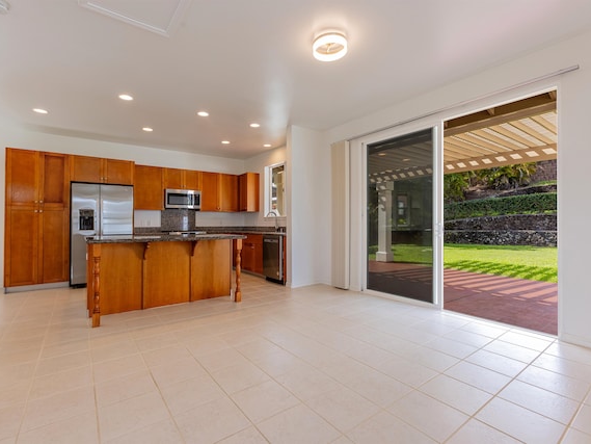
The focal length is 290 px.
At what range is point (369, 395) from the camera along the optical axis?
1785 mm

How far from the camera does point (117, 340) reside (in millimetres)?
2633

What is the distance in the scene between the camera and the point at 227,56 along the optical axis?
280cm

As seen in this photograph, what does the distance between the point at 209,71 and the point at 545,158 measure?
277 inches

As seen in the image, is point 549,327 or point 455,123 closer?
point 549,327

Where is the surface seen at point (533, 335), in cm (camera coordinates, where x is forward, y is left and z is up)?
(278, -224, -107)

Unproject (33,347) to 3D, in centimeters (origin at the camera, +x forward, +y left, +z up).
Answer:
(245, 221, -106)

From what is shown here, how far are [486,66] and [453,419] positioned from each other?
3.19 metres

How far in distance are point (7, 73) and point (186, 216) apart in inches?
149

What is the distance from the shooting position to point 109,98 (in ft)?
12.1

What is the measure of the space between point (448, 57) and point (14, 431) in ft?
13.5

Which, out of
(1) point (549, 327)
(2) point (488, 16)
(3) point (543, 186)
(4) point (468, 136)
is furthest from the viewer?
(3) point (543, 186)

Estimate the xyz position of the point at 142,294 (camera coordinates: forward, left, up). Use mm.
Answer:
(3538, 1853, -881)

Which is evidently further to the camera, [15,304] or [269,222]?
[269,222]

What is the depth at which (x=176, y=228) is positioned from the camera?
6351 millimetres

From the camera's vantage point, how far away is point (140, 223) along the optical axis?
601 centimetres

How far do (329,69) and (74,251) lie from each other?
477 cm

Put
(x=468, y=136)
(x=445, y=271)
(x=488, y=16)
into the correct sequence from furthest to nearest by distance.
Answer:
(x=445, y=271)
(x=468, y=136)
(x=488, y=16)

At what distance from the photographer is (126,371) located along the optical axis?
207 centimetres

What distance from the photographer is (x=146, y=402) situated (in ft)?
5.58

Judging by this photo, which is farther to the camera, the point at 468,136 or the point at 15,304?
the point at 468,136

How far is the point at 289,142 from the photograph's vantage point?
490 cm

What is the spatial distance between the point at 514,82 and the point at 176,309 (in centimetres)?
440
